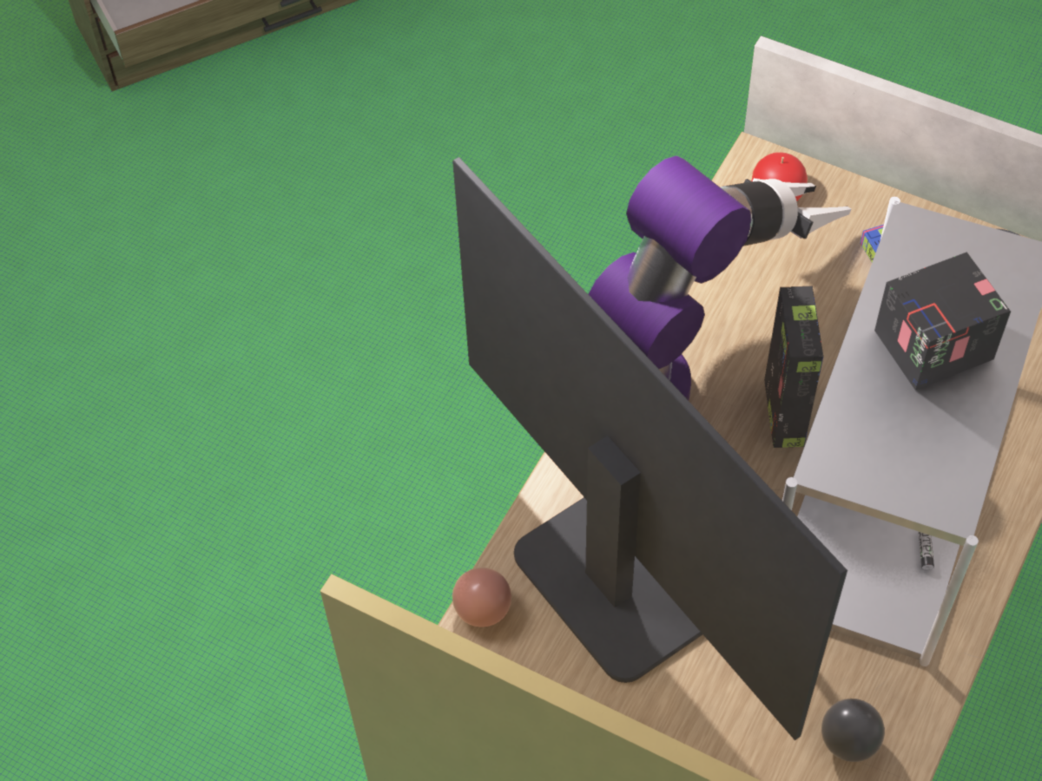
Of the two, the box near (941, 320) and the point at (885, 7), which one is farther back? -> the point at (885, 7)
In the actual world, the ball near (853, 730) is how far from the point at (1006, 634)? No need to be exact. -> 1.2 m
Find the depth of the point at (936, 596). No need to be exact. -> 2.0 m
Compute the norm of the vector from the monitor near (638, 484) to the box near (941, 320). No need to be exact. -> 0.3 m
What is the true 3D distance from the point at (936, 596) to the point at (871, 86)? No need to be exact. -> 0.7 m
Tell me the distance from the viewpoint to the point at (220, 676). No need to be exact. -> 2.9 m
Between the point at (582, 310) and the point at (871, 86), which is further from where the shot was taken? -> the point at (871, 86)
